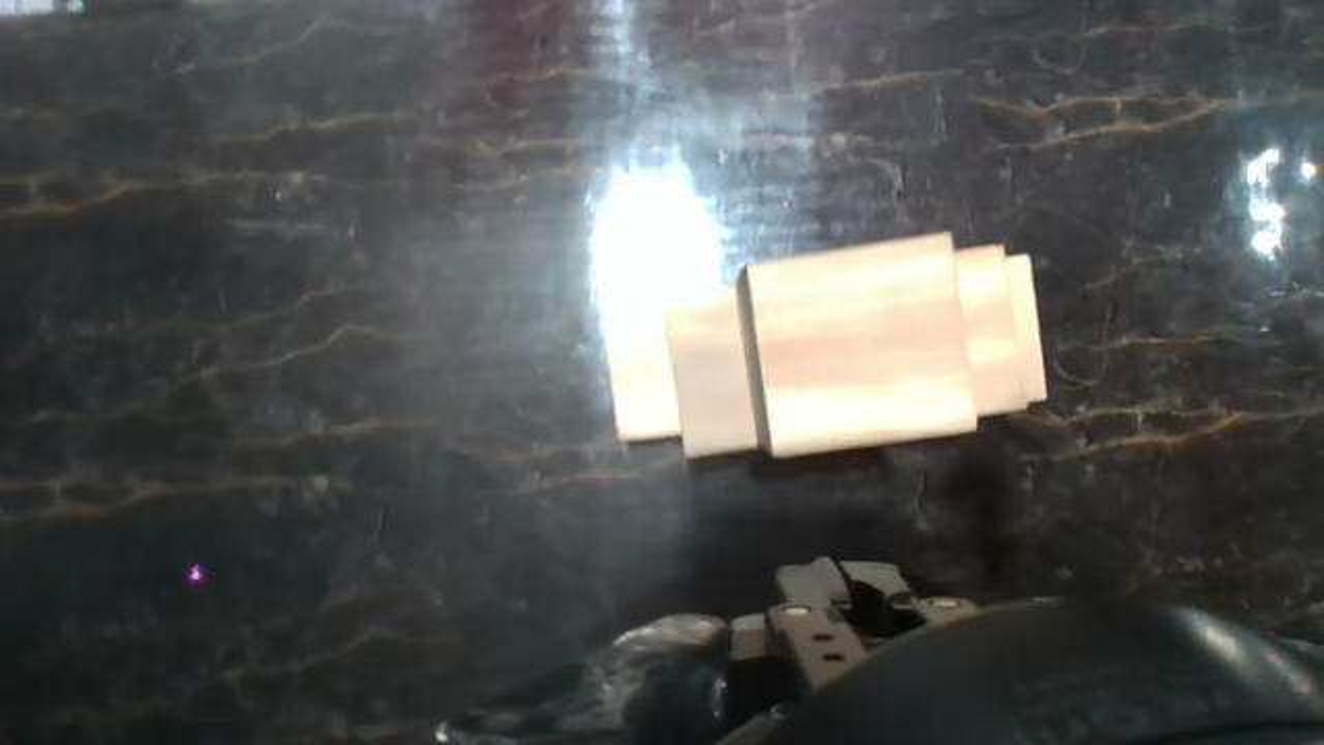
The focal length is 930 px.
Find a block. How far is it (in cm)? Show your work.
Position in the image: (853, 328)
Edges: (842, 252), (869, 444)
Size in the image = sqrt((869 - 842)^2 + (444 - 252)^2) = 194 px
Actual size: about 5.8 cm
Distance = focal length * actual size / size in the image = 930 * 5.8 / 194 = 27.8 cm
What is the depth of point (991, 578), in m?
0.444
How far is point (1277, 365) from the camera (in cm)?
44.0
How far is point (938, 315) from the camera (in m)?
0.276
